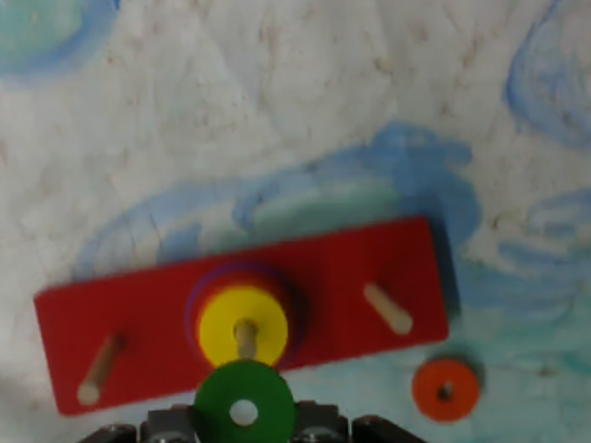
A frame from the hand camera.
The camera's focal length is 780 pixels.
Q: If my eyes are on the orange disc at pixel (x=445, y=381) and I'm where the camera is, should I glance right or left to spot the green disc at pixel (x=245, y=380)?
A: left
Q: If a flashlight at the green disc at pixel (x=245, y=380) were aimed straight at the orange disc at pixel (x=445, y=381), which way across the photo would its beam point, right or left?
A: right
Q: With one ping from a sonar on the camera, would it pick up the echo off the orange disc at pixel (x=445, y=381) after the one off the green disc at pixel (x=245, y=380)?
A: yes
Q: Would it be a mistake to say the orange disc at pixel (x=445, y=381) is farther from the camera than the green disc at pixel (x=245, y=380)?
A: no
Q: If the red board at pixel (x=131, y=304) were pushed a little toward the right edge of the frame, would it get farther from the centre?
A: no
